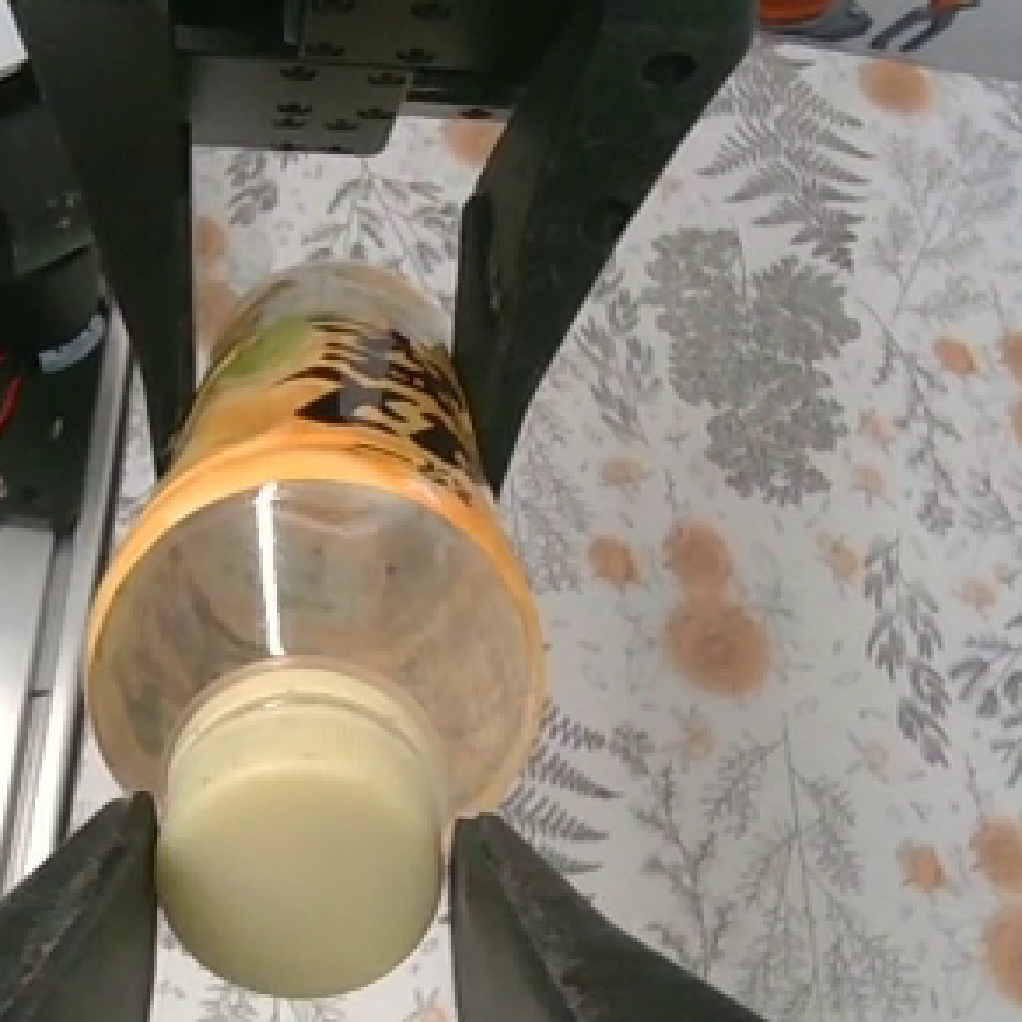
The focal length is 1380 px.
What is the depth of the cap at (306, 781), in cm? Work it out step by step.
Real size ≈ 3.6 cm
Edges: (287, 996), (317, 665)
Apparent size = √((317 − 287)² + (996 − 665)²) = 332 px
Depth = focal length × real size ÷ apparent size = 1380 × 3.6 ÷ 332 = 15.0 cm
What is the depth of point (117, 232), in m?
0.222
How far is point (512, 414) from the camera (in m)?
0.249
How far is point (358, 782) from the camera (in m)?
0.141
